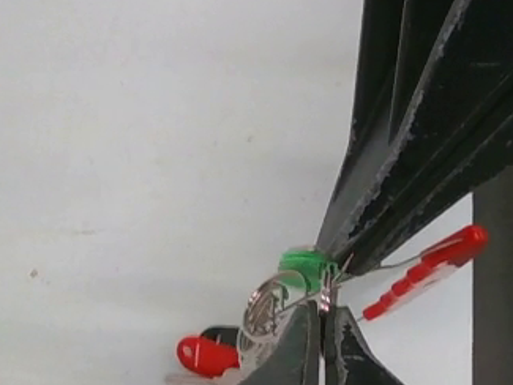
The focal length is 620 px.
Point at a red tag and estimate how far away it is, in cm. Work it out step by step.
Position in the image: (205, 357)
Edge pixels: (208, 338), (208, 377)
Apparent size = 377 - 338 = 39 px
Real size ≈ 2.1 cm
Distance from the camera = focal length × real size / apparent size = 620 × 2.1 / 39 = 33.4 cm
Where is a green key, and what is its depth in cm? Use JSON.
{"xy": [305, 267], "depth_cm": 15.9}
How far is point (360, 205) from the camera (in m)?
0.134
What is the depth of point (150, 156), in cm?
36.8
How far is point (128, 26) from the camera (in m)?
0.392
